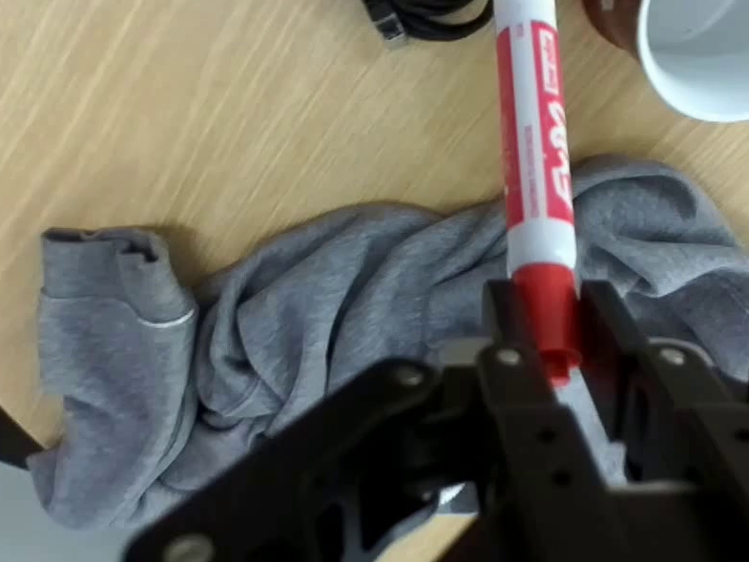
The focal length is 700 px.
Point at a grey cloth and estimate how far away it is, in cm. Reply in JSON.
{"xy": [357, 289], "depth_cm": 40.1}
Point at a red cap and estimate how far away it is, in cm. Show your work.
Location: (543, 280)
Opposite edges: (538, 263), (574, 366)
Apparent size = sqrt((574 - 538)**2 + (366 - 263)**2) = 109 px
Real size ~ 2.5 cm
Depth = focal length * real size / apparent size = 700 * 2.5 / 109 = 16.1 cm
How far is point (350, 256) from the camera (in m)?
0.385
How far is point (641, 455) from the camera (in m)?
0.126
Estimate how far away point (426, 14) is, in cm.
35.1
